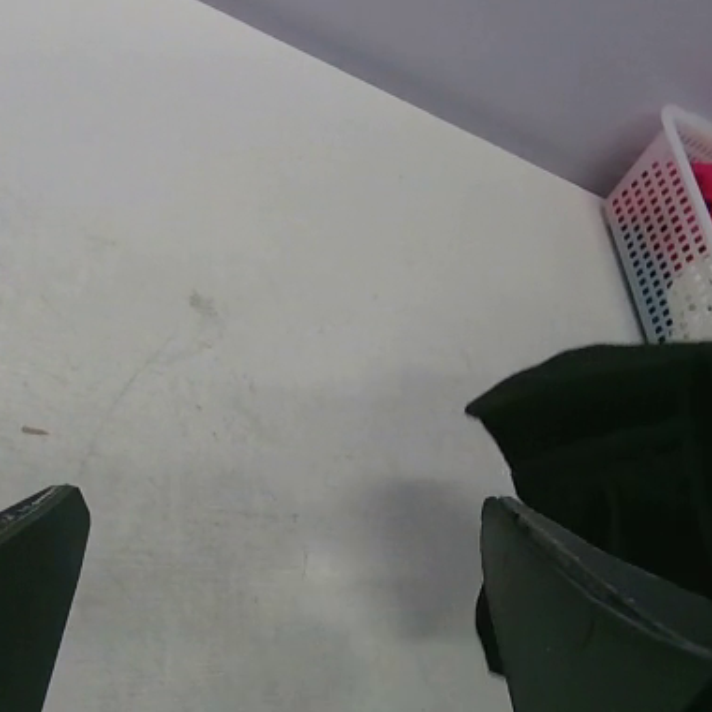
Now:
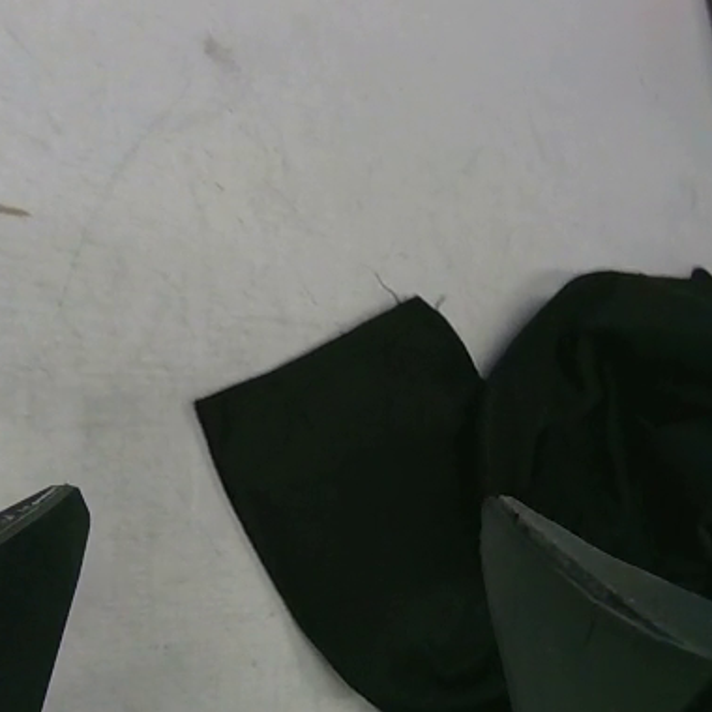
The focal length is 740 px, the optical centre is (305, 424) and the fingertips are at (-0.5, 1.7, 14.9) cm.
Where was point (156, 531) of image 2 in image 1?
[134, 691]
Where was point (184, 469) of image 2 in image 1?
[160, 638]
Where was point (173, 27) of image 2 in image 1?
[166, 286]
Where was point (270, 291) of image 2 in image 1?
[237, 489]
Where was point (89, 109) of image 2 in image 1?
[98, 351]
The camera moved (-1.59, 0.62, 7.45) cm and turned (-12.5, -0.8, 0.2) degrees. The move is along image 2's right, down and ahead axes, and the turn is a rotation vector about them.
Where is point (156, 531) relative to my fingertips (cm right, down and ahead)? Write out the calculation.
Same point in image 1: (134, 691)
Lens distortion: small, but the point shifts too little to triangulate reliably
Depth ≈ 27.3 cm
Right of the camera = (x - centre x) × depth / focal length = (156 - 305) × 27.3 / 740 = -5.5 cm
Down from the camera = (y - centre y) × depth / focal length = (531 - 424) × 27.3 / 740 = 3.9 cm
Offset = (right, down, depth) - fingertips = (-5.5, 3.9, 27.3) - (-0.5, 1.7, 14.9) = (-5.0, 2.2, 12.4) cm
Would closing now pinch that exact spot? no
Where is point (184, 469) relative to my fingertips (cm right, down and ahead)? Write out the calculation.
Same point in image 1: (160, 638)
Lens distortion: small
With the camera's turn undone = (160, 638) rotated by (12.5, 0.8, -0.2) degrees = (176, 471)
Parallax in x = 176 - 184 = -8 px, too small to triangulate
Depth ≈ 28.4 cm
Right of the camera = (x - centre x) × depth / focal length = (184 - 305) × 28.4 / 740 = -4.6 cm
Down from the camera = (y - centre y) × depth / focal length = (469 - 424) × 28.4 / 740 = 1.7 cm
Offset = (right, down, depth) - fingertips = (-4.6, 1.7, 28.4) - (-0.5, 1.7, 14.9) = (-4.1, 0.0, 13.5) cm
Would closing now pinch that exact spot? no
